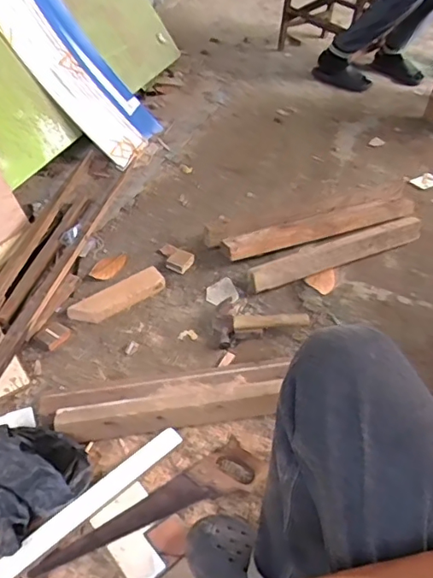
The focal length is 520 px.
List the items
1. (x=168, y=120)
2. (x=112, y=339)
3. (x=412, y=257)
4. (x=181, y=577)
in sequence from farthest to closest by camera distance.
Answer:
(x=168, y=120)
(x=412, y=257)
(x=112, y=339)
(x=181, y=577)

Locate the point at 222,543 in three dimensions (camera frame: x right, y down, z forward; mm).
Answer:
(9, 390, 812)

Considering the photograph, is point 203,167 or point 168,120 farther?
point 168,120

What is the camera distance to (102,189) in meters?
1.545

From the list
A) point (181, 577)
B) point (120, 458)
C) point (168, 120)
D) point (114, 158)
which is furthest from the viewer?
point (168, 120)

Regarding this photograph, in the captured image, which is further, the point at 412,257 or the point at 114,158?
the point at 114,158

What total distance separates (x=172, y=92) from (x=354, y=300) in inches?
44.47

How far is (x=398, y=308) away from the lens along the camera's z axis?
4.193ft

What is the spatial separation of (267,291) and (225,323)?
17.7 centimetres

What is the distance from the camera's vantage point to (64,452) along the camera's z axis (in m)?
0.918

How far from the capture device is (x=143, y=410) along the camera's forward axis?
0.965 metres

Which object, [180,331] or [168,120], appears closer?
[180,331]

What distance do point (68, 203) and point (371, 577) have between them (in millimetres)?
1224

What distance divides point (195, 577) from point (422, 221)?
1135 millimetres

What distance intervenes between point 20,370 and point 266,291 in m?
0.588

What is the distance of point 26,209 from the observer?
4.604ft

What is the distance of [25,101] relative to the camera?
1.456 meters

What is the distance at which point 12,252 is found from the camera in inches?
49.10

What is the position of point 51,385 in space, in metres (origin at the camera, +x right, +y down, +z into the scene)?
(-0.335, 0.195, 1.058)

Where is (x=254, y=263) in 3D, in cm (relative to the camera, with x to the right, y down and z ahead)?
(9.6, -6.5, 134.6)

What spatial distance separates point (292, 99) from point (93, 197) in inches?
39.31

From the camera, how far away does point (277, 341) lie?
118.7 centimetres

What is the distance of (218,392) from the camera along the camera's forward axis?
1011 mm
